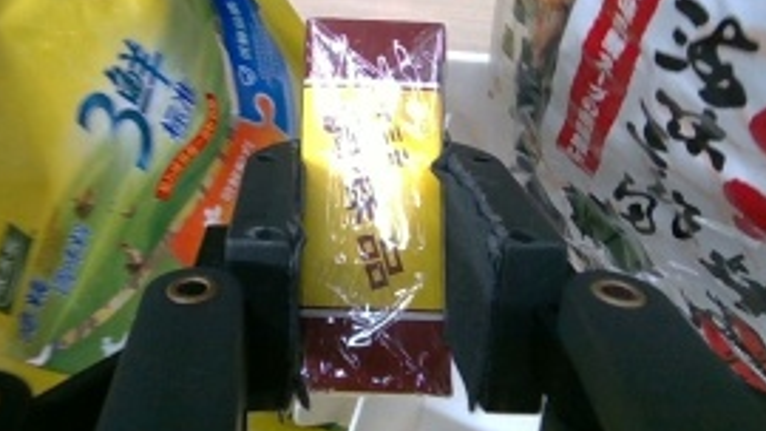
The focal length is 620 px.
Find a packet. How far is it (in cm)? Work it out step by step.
Pixel: (370, 307)
Edges: (375, 21), (375, 392)
Size in the image = 392 − 21 = 371 px
True size ≈ 6.2 cm
Depth = focal length × true size / size in the image = 620 × 6.2 / 371 = 10.4 cm
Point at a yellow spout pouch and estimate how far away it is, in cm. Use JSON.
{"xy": [100, 89], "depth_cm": 14.8}
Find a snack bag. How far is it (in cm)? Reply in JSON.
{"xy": [702, 66], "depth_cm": 10.2}
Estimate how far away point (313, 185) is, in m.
0.103
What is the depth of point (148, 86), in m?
0.157
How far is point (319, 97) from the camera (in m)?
0.108
